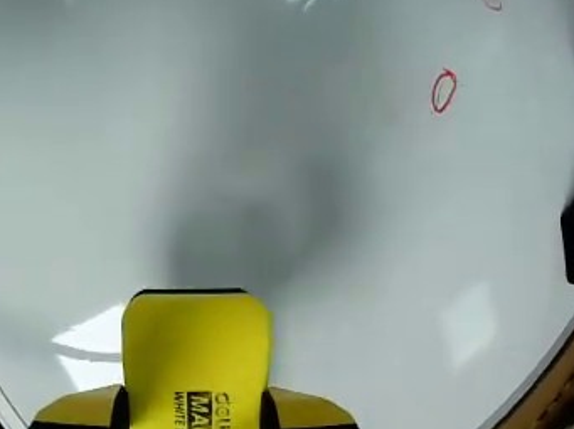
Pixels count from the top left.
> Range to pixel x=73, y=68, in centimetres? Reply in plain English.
The depth of pixel x=73, y=68 is 15.5cm.
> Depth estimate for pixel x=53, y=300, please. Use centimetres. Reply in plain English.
The camera sees pixel x=53, y=300 at a depth of 14.9cm.
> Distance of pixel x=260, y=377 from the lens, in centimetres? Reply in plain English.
Pixel x=260, y=377 sits 9.8cm from the camera.
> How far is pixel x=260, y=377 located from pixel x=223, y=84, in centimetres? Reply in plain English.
The distance from pixel x=260, y=377 to pixel x=223, y=84 is 14.4cm.
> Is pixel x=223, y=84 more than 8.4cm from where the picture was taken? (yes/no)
yes
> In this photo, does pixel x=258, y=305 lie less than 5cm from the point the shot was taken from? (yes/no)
no
